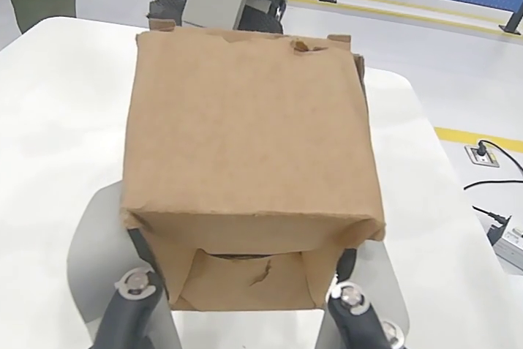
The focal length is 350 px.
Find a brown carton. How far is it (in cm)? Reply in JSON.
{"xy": [251, 184], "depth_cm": 9.4}
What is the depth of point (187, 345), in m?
0.232
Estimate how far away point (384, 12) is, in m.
2.678
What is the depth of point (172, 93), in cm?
10.7
